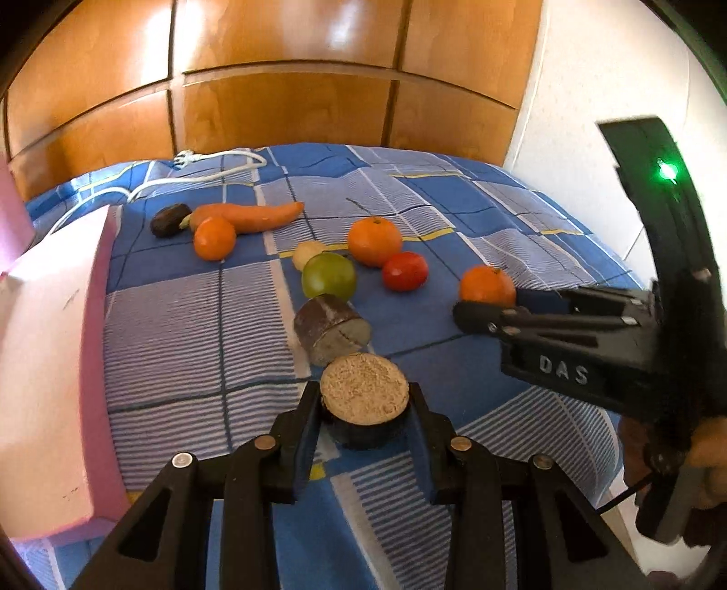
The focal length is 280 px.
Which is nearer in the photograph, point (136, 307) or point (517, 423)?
point (517, 423)

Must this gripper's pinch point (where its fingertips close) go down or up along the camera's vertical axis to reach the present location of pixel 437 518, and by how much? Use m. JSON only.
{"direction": "down", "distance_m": 0.049}

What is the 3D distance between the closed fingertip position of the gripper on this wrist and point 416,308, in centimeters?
7.2

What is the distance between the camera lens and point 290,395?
4.92 inches

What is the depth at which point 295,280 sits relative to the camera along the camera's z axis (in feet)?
0.61

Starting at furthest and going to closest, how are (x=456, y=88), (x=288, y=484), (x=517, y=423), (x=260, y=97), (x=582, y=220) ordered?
1. (x=582, y=220)
2. (x=456, y=88)
3. (x=260, y=97)
4. (x=517, y=423)
5. (x=288, y=484)

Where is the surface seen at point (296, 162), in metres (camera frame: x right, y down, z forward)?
(-0.089, -0.216, 0.340)

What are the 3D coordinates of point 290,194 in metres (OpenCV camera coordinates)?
(-0.076, -0.132, 0.275)

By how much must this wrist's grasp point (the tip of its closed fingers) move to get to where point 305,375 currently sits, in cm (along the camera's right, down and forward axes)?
(-2.7, -0.6, 0.4)

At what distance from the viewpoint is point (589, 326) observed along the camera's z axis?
0.292 ft

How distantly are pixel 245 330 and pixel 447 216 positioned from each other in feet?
0.81

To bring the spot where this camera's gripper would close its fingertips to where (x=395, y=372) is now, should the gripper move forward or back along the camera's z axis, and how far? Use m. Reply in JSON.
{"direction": "back", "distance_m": 0.021}

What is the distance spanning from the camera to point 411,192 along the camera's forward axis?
0.30m

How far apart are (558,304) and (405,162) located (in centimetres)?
36.0

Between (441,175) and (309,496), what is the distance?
433 millimetres

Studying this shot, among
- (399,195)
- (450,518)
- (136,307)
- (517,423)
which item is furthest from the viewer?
(399,195)

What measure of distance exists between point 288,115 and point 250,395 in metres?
0.46

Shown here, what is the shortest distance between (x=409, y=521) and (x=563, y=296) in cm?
15.2

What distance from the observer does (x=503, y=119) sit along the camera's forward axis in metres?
0.51

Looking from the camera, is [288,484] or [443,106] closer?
[288,484]

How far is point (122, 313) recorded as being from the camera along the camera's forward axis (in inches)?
5.57

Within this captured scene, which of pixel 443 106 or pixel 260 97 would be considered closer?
pixel 260 97

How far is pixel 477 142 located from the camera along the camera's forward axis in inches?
21.42

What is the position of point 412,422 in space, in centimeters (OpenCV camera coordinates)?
(1.8, 3.7, 9.2)

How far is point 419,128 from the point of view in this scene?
0.47 metres

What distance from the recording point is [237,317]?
0.511ft

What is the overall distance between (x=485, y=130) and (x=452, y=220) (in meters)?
0.47
